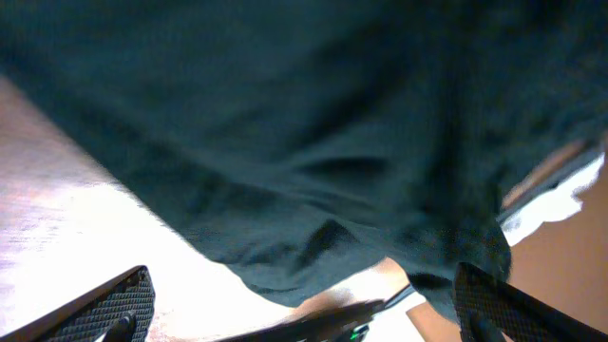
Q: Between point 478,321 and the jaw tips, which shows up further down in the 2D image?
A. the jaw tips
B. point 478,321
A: B
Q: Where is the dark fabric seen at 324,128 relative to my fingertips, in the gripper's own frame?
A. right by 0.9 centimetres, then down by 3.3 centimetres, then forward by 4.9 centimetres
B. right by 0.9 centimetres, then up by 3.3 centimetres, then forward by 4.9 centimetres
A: B
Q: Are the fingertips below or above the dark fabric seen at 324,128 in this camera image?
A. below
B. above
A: A
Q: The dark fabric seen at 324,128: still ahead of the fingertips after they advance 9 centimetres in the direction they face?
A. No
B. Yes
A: A
